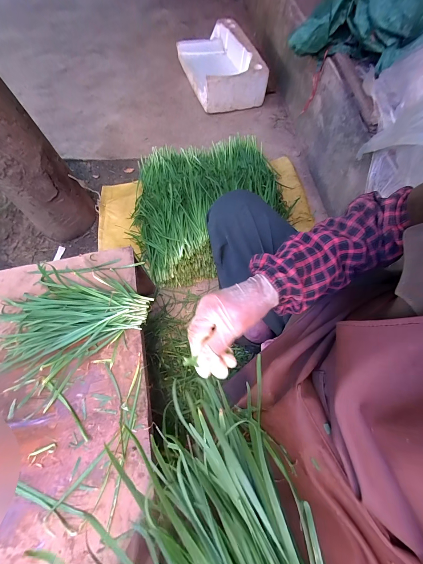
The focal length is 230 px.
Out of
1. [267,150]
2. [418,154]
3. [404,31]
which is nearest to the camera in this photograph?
[418,154]

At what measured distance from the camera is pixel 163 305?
0.823 m

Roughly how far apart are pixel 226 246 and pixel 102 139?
1109 millimetres

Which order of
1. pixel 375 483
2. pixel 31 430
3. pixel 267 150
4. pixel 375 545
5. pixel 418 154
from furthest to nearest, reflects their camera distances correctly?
pixel 267 150 > pixel 418 154 > pixel 31 430 > pixel 375 545 > pixel 375 483

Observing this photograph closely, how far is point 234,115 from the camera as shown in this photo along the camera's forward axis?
132.4 cm

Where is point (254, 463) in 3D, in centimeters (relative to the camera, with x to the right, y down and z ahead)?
(5.1, 21.3, 27.0)

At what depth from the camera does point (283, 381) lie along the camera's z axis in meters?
0.384

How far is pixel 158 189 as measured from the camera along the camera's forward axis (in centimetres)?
88.2

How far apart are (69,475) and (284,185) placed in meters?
1.163

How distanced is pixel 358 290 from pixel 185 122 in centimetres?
127.1

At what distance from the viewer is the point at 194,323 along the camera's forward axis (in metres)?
0.274

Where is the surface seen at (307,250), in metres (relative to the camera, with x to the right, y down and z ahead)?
(0.131, -0.044, 0.314)

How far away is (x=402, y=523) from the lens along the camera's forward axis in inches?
9.74

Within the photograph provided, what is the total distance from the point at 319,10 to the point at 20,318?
142.4cm

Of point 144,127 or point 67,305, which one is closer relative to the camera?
point 67,305

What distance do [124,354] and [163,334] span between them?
0.281 meters

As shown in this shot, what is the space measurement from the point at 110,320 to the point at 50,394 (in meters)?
0.186

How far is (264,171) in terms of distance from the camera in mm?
925

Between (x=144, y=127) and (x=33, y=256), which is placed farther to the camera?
(x=144, y=127)

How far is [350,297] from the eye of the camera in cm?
40.0

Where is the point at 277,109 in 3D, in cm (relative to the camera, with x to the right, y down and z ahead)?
(39.7, -103.9, 138.2)

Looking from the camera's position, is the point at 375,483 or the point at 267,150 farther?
the point at 267,150

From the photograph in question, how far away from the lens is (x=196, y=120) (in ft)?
4.068
